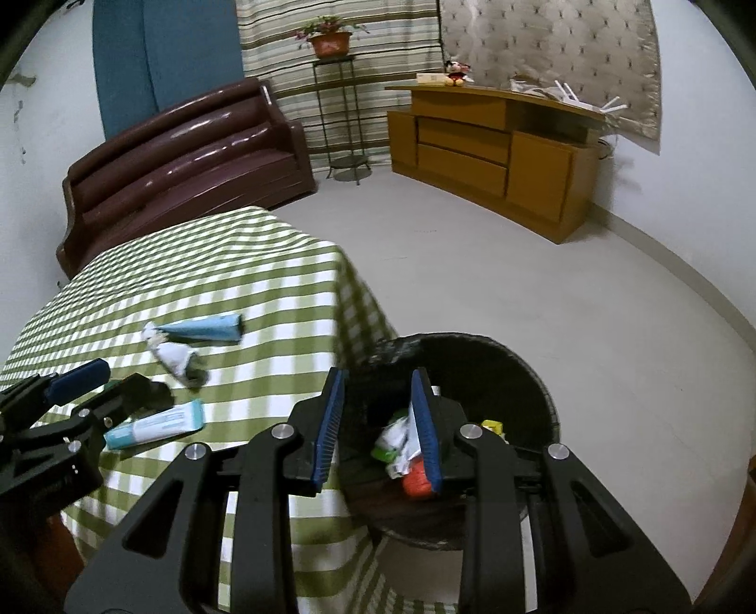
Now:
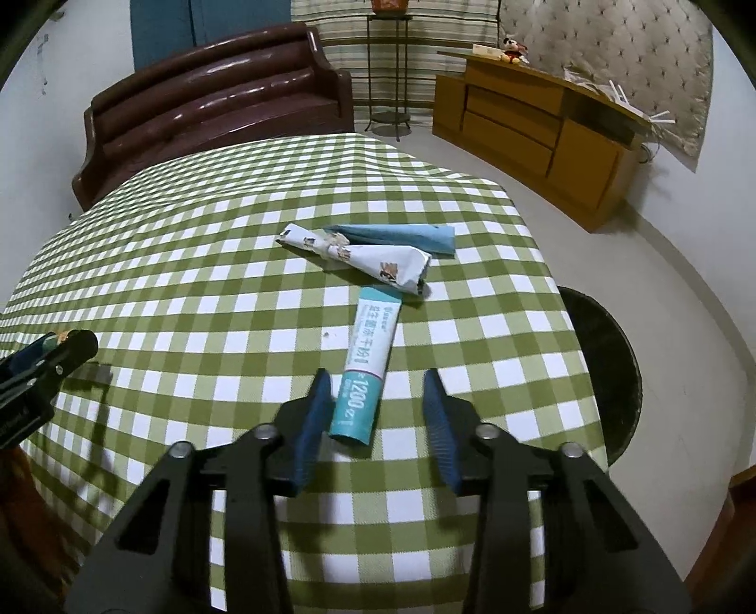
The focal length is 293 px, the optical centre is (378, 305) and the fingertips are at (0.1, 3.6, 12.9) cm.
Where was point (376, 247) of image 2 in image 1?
[171, 345]
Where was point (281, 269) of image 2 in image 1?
[138, 360]
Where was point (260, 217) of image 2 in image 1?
[139, 315]
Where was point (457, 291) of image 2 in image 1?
[226, 377]
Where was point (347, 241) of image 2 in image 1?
[164, 339]
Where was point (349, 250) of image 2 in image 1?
[159, 348]
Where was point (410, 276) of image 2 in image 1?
[182, 370]
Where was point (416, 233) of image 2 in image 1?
[208, 326]
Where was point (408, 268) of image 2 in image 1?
[181, 363]
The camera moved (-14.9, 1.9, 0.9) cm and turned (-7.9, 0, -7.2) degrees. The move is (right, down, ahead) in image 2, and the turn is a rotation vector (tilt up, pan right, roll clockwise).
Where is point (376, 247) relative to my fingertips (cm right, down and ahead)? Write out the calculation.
In image 1: (171, 345)
Lens distortion: too large to triangulate
Depth ≈ 16.8 cm
Right of the camera = (x − centre x) × depth / focal length = (376 − 378) × 16.8 / 293 = -0.1 cm
Down from the camera = (y − centre y) × depth / focal length = (247 − 305) × 16.8 / 293 = -3.3 cm
From the fingertips = (right, down, depth) − fingertips = (-0.1, -3.3, 16.8) − (0.1, 3.6, 12.9) = (-0.2, -6.9, 3.9) cm
Would closing now pinch that exact spot? no
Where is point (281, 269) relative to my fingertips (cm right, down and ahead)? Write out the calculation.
In image 1: (138, 360)
Lens distortion: too large to triangulate
Depth ≈ 18.4 cm
Right of the camera ≈ -6.4 cm
Down from the camera ≈ -2.4 cm
From the fingertips = (right, down, depth) − fingertips = (-6.4, -2.4, 18.4) − (0.1, 3.6, 12.9) = (-6.5, -6.0, 5.5) cm
Would closing now pinch that exact spot? no
